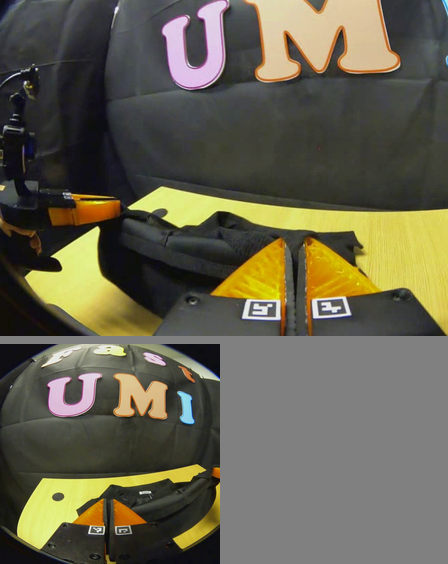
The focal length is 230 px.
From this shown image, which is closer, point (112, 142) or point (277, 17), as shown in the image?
point (277, 17)

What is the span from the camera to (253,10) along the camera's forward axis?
0.457 meters

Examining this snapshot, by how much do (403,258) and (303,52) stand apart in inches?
22.30

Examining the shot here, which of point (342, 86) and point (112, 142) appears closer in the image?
point (342, 86)

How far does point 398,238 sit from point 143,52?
103.0 centimetres

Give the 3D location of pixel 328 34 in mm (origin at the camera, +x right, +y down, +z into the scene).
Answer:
(213, -351, 394)

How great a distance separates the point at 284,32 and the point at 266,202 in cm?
54.4

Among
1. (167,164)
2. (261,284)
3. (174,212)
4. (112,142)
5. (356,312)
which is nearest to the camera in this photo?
(356,312)

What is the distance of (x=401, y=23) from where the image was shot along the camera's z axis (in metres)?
0.288

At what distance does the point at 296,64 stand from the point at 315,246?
494 millimetres

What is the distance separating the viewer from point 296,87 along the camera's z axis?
48.9 centimetres

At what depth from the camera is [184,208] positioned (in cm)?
70.9

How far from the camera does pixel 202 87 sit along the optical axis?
0.634 meters

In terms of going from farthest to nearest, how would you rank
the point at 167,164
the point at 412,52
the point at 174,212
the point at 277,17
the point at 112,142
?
1. the point at 112,142
2. the point at 167,164
3. the point at 174,212
4. the point at 277,17
5. the point at 412,52

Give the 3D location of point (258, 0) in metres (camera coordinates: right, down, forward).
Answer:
(0.049, -0.486, 0.436)

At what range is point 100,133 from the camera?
3.277 ft

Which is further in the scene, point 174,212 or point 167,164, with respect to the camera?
point 167,164

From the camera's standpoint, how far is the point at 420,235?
0.343 m

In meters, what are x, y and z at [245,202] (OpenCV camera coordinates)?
(0.063, 0.116, 0.666)

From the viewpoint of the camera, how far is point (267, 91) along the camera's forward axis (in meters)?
0.534

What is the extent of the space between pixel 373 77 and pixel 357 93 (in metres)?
0.057

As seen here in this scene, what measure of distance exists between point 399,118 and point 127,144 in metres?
1.016

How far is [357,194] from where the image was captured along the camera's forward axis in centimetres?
51.2
